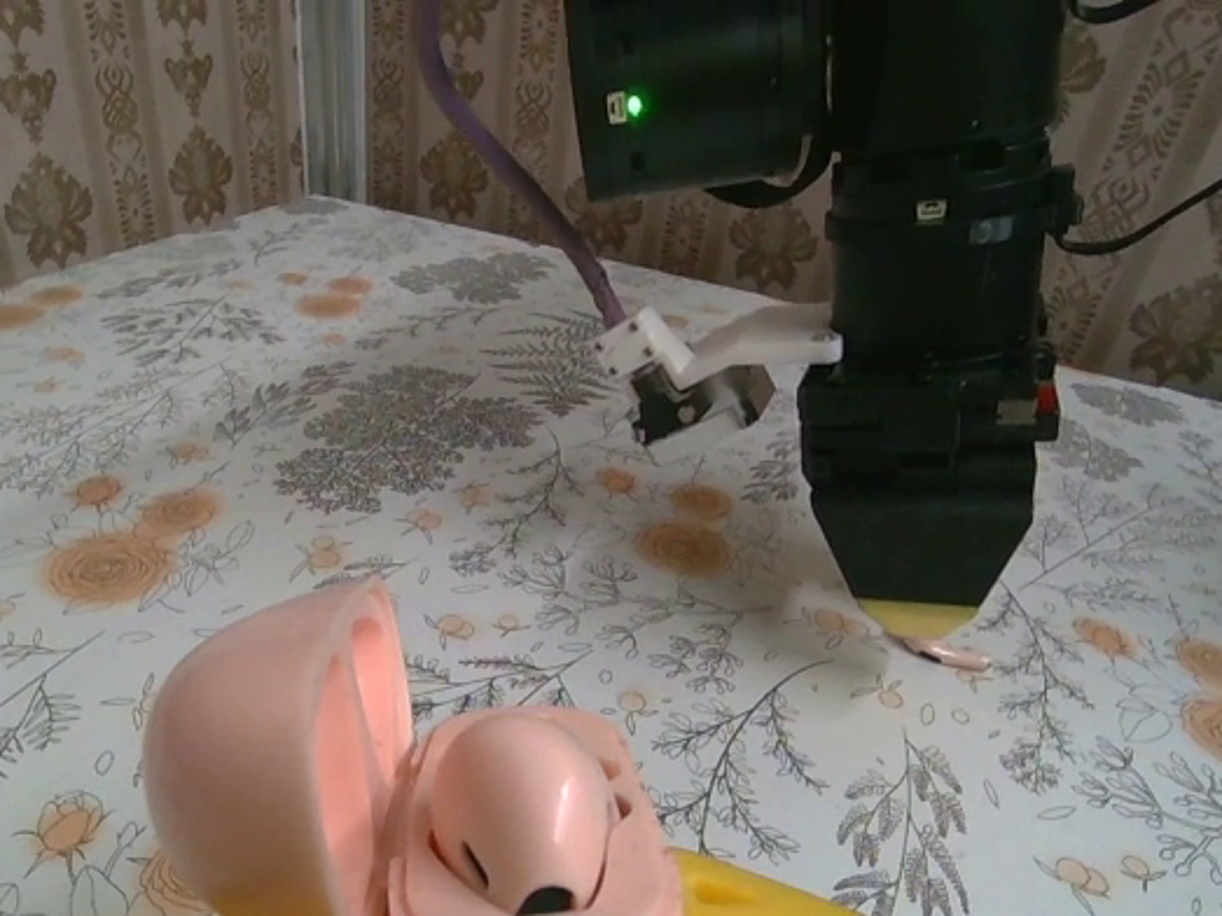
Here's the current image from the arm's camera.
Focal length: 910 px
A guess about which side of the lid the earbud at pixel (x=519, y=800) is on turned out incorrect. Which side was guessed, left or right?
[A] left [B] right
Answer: [A] left
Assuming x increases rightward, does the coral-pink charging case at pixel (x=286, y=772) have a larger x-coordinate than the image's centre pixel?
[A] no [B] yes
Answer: [A] no
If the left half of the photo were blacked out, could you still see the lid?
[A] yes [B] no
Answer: [B] no
